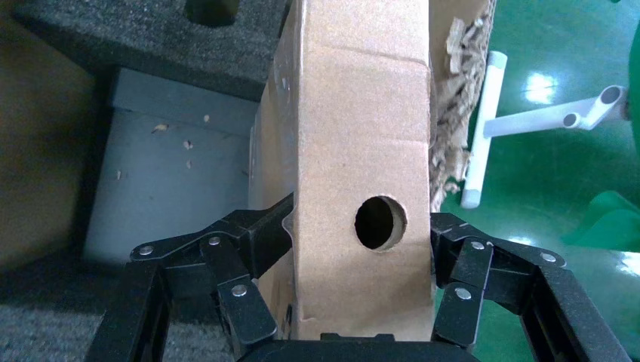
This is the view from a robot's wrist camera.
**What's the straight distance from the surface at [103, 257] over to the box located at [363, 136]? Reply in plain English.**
About 36.0 cm.

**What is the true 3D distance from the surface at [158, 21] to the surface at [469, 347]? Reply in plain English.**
About 31.9 cm.

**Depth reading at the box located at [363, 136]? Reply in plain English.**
11.9 cm from the camera.

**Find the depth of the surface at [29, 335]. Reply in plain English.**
Maybe 25.0 cm.

